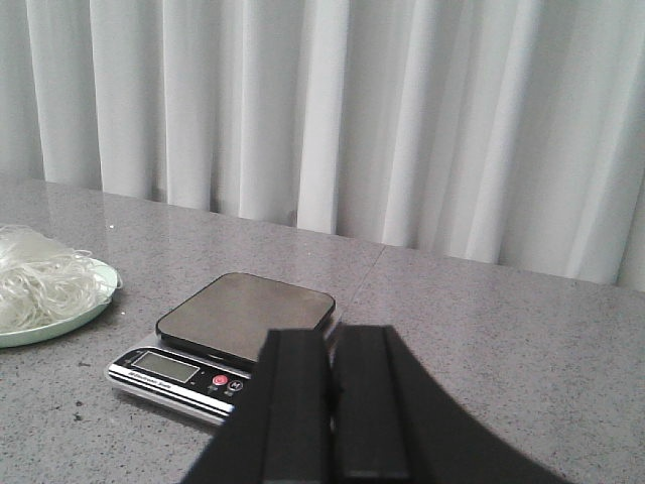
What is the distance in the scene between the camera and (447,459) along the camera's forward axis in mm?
66

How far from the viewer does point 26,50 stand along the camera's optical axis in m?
0.95

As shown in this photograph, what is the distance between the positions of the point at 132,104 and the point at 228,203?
23.7 cm

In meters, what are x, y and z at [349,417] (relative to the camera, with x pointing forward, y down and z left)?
(0.081, 0.031, -0.005)

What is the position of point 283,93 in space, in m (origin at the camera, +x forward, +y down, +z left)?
(0.806, -0.222, 0.058)

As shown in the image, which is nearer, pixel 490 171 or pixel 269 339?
pixel 269 339

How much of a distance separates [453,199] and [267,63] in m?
0.36

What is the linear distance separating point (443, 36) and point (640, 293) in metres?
0.45

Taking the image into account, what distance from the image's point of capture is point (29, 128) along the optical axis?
39.49 inches

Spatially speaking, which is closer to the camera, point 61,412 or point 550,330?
point 61,412

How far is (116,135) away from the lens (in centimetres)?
89.9

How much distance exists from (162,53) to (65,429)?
66.3cm

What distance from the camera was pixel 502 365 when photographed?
1.633 feet

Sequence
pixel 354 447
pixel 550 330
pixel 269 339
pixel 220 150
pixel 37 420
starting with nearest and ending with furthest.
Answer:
pixel 354 447, pixel 269 339, pixel 37 420, pixel 550 330, pixel 220 150

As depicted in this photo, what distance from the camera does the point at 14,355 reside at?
18.03 inches

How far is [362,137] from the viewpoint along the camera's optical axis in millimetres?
789

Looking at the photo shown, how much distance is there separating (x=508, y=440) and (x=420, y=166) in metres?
0.45

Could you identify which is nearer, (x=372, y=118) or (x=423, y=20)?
(x=423, y=20)

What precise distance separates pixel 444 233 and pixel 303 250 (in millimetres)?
230

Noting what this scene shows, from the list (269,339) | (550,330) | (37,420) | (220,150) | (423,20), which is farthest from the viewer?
(220,150)

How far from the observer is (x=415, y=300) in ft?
2.02

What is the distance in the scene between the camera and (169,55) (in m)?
0.81

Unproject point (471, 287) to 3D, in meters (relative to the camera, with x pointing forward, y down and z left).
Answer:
(0.664, 0.077, -0.203)
